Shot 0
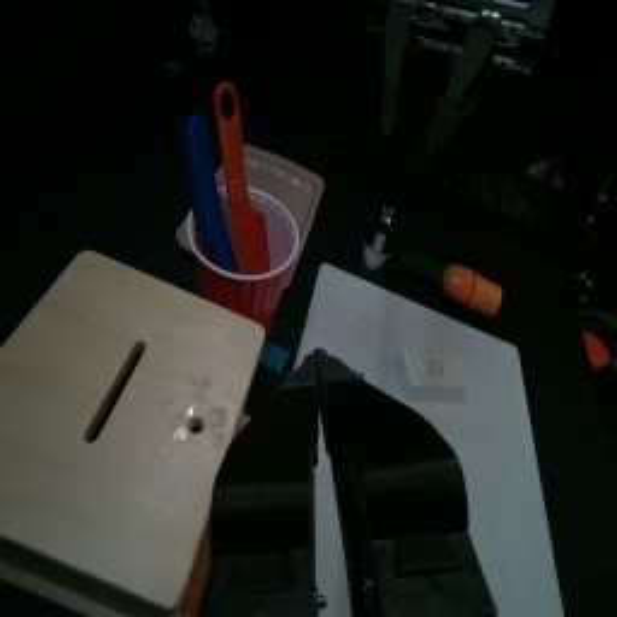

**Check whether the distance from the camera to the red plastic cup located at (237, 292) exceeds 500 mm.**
no

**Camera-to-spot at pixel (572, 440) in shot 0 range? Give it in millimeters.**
418 mm

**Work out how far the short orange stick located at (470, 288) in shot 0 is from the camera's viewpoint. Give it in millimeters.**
466 mm

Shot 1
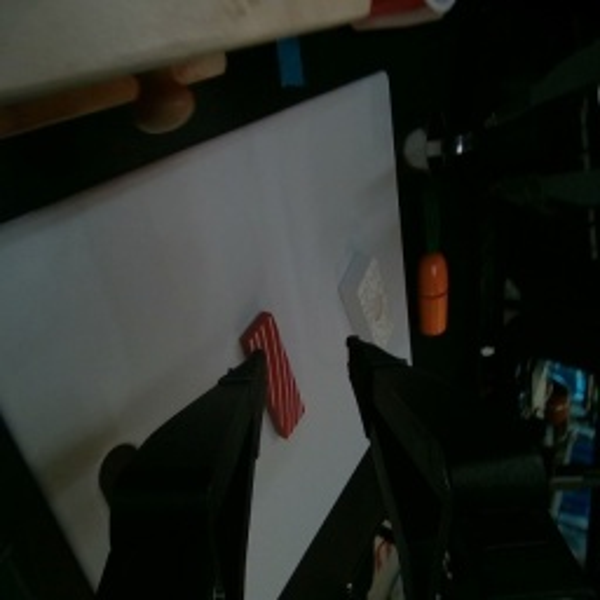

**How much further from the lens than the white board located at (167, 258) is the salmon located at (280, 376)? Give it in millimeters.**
64 mm

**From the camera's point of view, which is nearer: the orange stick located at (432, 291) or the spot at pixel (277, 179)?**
the spot at pixel (277, 179)

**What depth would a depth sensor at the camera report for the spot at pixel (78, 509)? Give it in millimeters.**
181 mm

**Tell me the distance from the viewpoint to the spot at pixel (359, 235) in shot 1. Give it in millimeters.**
337 mm

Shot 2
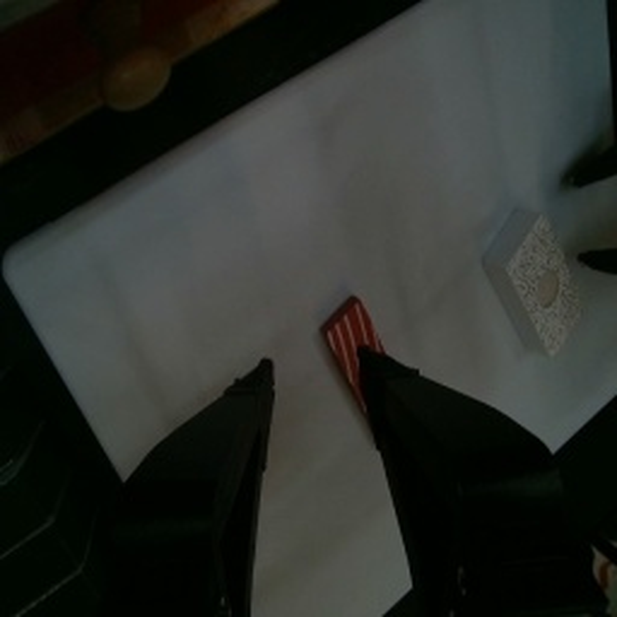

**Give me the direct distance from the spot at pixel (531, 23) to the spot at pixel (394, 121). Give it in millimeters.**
95 mm

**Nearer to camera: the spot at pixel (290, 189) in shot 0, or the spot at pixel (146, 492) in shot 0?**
the spot at pixel (146, 492) in shot 0

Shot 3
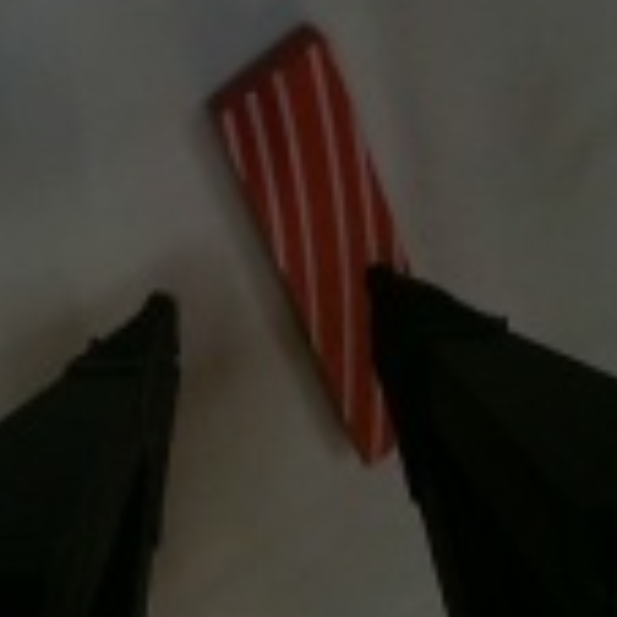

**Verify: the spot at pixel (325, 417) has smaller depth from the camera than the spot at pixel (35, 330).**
no

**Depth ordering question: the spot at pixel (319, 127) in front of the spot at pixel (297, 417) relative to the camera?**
yes

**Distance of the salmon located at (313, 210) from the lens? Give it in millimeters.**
182 mm

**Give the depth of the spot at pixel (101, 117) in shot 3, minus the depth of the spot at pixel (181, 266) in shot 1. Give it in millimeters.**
-42 mm

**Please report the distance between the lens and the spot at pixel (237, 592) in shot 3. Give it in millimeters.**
218 mm

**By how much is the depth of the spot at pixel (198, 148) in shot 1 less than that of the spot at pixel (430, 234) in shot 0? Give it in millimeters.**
357 mm

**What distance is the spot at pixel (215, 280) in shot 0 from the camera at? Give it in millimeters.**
340 mm

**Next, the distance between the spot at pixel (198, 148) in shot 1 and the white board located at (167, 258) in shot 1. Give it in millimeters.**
51 mm

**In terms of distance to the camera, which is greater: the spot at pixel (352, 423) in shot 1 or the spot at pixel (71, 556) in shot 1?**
the spot at pixel (352, 423) in shot 1

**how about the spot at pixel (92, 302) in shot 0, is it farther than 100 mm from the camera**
yes

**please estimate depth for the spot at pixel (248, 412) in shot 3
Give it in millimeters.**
202 mm

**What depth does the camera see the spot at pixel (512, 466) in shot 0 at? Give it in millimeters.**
380 mm

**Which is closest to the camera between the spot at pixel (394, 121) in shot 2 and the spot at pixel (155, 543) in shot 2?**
the spot at pixel (155, 543) in shot 2

